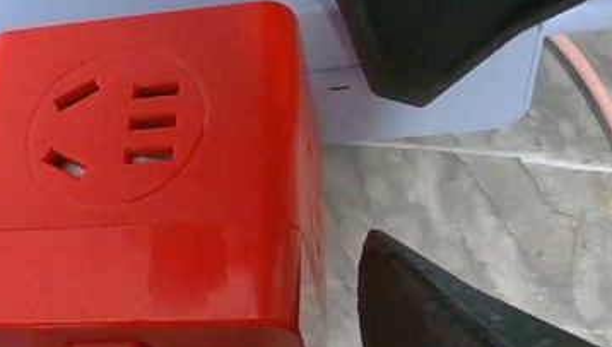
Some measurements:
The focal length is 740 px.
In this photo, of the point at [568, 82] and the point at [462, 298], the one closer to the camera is the point at [462, 298].
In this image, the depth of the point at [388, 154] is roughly 193 millimetres.
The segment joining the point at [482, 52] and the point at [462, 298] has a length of 45 millimetres.
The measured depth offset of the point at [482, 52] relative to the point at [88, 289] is 29 millimetres.
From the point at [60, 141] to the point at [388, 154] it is 97 millimetres.
